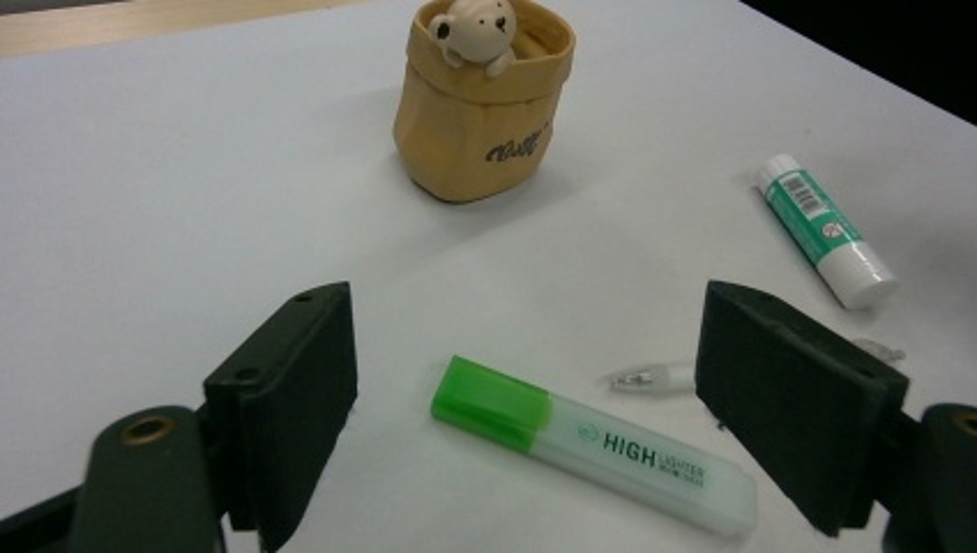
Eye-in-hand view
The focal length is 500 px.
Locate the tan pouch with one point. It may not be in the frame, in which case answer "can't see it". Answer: (485,97)
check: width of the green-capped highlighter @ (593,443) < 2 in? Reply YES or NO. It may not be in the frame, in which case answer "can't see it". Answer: YES
